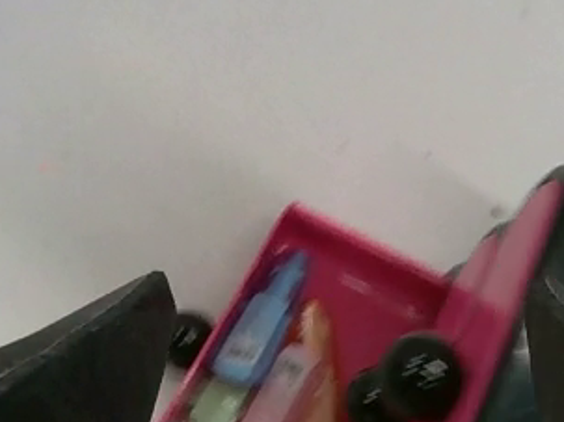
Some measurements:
Seen from the camera, of the spot at (213, 396) and the spot at (222, 153) the further one is the spot at (222, 153).
The range from the camera to the spot at (73, 140) is 43 centimetres.
The spot at (270, 92) lies at a distance from the spot at (73, 140) of about 12 centimetres.
Of the spot at (12, 348) and the spot at (270, 92), the one farther from the camera is the spot at (270, 92).
Along the camera's viewing axis, the spot at (315, 134) is 45 centimetres out.
The straight-line distance between the spot at (19, 415) and the spot at (315, 134) is 36 centimetres.
The spot at (213, 396) and the spot at (222, 153) sit about 15 centimetres from each other.
